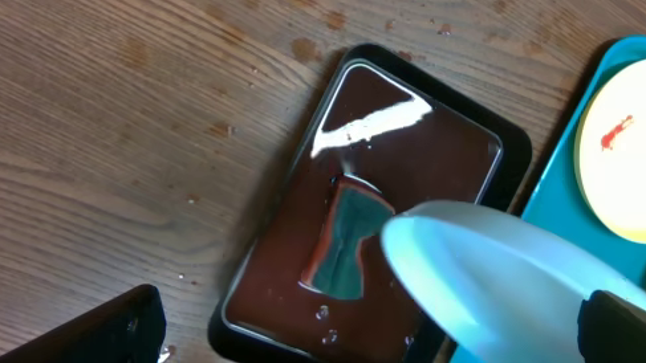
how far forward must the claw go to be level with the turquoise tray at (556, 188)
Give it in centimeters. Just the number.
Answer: 29.9
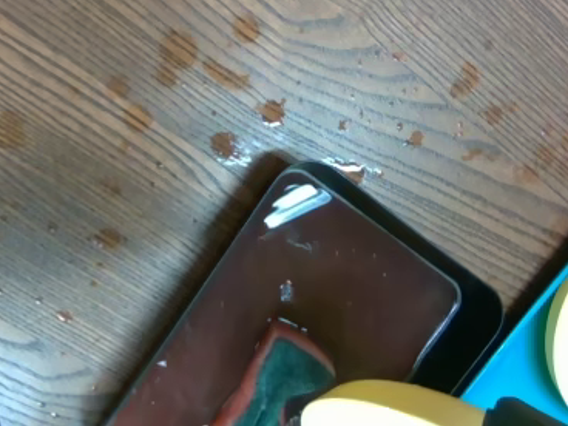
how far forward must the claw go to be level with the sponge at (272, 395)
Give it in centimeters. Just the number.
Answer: 18.3
